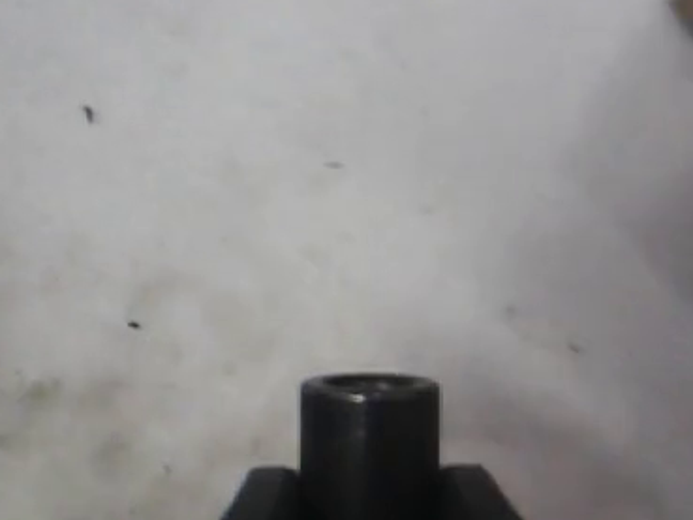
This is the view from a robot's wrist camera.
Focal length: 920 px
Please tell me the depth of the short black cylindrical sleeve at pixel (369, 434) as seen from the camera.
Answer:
about 108 millimeters
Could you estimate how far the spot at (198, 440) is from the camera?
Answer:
about 157 millimeters
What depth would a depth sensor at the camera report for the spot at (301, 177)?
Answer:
about 151 millimeters
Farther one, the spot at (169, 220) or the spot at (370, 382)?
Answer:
the spot at (169, 220)
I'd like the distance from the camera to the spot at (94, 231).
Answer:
about 154 millimeters
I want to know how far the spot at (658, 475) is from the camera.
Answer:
about 154 millimeters
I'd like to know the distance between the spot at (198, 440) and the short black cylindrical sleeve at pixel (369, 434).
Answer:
about 57 millimeters
